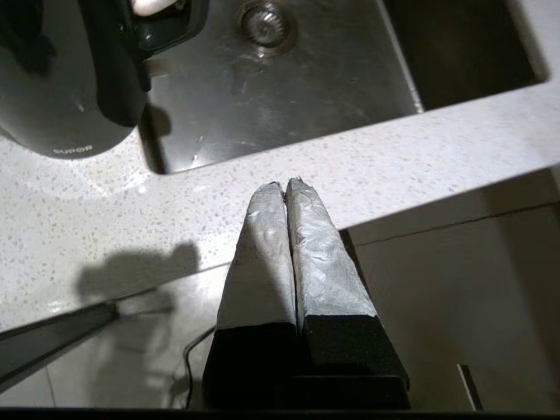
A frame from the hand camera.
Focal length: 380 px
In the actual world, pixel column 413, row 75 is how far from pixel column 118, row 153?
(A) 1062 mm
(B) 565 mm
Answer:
B
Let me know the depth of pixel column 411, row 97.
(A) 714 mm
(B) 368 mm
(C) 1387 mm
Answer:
A
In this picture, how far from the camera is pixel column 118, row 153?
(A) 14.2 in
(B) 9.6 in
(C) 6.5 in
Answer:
A
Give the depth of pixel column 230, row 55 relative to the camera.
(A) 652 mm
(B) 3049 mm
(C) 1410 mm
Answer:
A
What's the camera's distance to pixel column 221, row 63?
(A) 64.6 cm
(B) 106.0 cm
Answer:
A
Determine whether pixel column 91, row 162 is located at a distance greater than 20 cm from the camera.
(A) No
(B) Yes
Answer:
B
